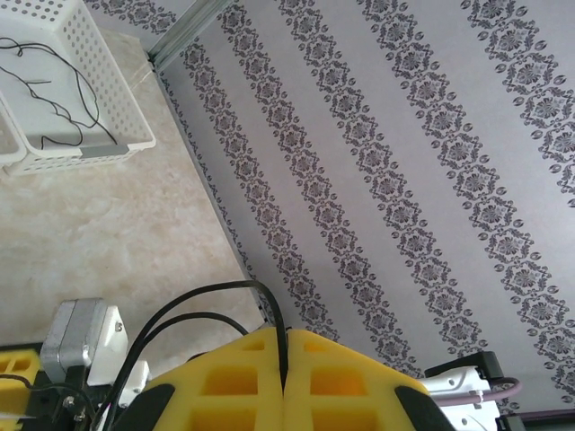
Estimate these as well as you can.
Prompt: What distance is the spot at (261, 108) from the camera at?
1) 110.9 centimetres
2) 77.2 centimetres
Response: 2) 77.2 centimetres

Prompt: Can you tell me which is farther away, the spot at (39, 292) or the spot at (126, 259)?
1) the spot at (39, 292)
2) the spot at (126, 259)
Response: 2) the spot at (126, 259)

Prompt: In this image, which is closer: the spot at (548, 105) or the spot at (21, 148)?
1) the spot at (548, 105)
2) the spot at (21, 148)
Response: 2) the spot at (21, 148)

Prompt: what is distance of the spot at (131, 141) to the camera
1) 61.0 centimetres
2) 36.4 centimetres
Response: 1) 61.0 centimetres

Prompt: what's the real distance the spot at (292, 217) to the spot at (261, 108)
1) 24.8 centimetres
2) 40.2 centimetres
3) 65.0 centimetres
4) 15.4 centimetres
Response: 1) 24.8 centimetres

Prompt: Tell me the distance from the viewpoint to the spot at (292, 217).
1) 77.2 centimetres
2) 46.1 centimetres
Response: 1) 77.2 centimetres

